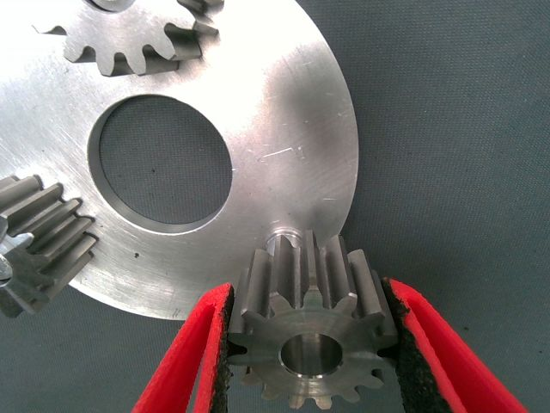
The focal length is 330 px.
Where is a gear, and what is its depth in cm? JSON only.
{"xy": [312, 322], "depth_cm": 7.6}
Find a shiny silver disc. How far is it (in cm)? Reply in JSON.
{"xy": [266, 82], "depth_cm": 10.2}
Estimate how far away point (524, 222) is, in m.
0.13
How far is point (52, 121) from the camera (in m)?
0.11
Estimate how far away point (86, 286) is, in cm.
13.7
